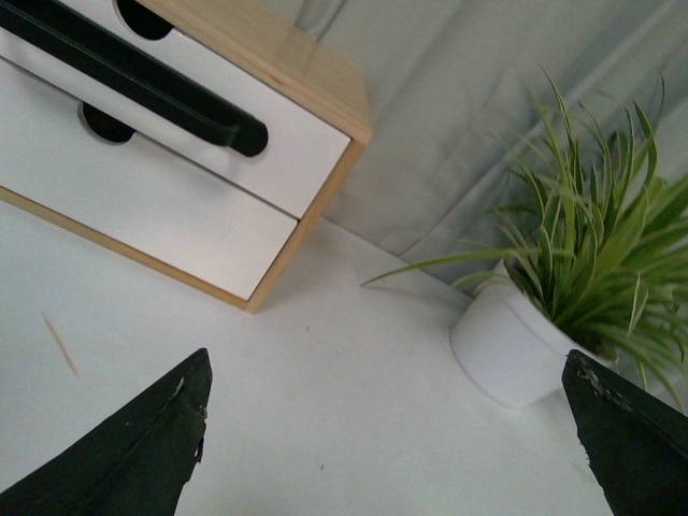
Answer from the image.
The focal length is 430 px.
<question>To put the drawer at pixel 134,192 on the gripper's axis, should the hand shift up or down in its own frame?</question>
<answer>It's down in the gripper's frame.</answer>
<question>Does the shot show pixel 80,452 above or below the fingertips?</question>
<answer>Pixel 80,452 appears below the fingertips in the shot.</answer>
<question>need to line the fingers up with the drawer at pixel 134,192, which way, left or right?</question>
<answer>The drawer at pixel 134,192? left.</answer>
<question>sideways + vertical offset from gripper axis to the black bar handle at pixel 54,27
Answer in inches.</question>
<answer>It's 7.1 inches left and 2.6 inches up.</answer>
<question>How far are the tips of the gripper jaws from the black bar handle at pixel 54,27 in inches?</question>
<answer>Approximately 11.2 inches.</answer>
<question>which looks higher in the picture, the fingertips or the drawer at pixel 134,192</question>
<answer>In the picture, the drawer at pixel 134,192 appears higher than the fingertips.</answer>
